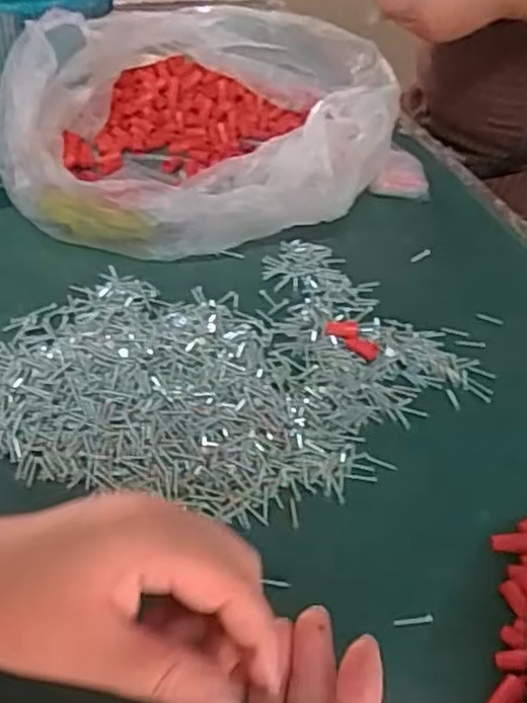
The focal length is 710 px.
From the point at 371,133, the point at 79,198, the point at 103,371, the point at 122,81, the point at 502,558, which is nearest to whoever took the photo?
the point at 502,558

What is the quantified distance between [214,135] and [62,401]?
0.39 meters

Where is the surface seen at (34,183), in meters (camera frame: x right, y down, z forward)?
(-0.182, -0.132, 0.576)

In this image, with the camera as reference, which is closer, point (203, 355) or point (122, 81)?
point (203, 355)

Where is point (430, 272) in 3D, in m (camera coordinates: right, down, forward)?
(0.138, -0.064, 0.602)

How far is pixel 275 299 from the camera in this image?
1.838 feet

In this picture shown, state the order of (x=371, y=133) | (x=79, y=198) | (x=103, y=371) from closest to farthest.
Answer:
(x=103, y=371)
(x=79, y=198)
(x=371, y=133)

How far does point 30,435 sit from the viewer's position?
1.412ft

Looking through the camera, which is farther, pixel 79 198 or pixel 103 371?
pixel 79 198

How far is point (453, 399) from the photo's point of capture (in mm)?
499

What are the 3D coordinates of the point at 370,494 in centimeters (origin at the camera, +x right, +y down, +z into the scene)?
(6.5, 8.8, 42.8)

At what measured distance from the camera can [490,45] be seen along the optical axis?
766 millimetres

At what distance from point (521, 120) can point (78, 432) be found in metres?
0.65

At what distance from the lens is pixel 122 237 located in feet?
1.91

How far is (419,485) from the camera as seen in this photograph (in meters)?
0.44

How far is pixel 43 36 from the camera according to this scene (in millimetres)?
670

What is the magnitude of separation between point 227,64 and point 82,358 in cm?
47.3

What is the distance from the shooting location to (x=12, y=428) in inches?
17.06

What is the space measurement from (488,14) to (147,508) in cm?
62.3

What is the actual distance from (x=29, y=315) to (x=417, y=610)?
33.3cm

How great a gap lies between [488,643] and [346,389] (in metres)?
0.19

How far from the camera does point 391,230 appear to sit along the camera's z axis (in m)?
0.65

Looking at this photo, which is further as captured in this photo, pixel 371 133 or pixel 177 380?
pixel 371 133
